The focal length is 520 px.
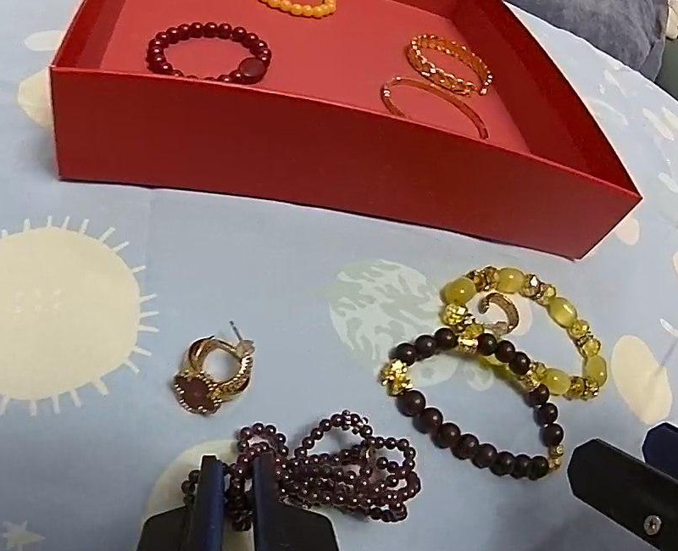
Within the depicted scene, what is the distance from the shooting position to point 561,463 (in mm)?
176

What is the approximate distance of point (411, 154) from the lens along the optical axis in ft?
0.590

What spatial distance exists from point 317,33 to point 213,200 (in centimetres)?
16.0

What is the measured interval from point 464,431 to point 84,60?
0.635ft

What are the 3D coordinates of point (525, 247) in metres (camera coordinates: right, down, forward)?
(0.089, -0.014, 0.236)

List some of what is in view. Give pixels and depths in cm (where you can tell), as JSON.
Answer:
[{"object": "red box", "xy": [322, 155], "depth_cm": 17.7}, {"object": "ring", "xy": [216, 374]}, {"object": "dark brown bead bracelet", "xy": [477, 408]}, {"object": "dark red bead bracelet", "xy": [208, 49]}, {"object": "purple bead necklace", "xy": [337, 472]}, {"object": "thin gold bangle", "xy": [436, 98]}]

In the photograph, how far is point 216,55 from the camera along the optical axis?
0.790ft

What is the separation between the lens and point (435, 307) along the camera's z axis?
0.641 feet

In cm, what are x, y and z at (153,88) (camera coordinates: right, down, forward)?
(-5.3, -5.7, 14.3)

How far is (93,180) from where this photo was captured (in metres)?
0.170

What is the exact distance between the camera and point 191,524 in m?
0.083

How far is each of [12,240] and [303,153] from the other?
0.336 ft

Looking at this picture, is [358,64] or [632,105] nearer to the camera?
[358,64]

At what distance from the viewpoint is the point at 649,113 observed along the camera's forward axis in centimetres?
48.3

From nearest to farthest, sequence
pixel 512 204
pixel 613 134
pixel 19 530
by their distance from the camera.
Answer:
1. pixel 19 530
2. pixel 512 204
3. pixel 613 134

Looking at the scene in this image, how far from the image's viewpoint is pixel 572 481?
14.1 cm

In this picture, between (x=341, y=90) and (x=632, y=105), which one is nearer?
(x=341, y=90)

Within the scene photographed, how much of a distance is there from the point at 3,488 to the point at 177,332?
0.226 feet
